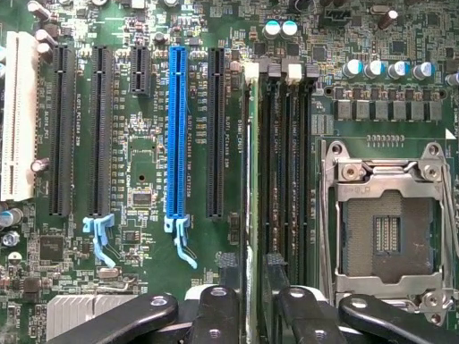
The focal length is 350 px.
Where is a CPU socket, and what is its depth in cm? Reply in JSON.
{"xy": [391, 223], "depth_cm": 19.5}
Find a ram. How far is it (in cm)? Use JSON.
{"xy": [253, 183], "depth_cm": 18.6}
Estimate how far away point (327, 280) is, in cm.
19.1
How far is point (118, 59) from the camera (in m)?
0.20
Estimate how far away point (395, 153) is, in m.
0.20
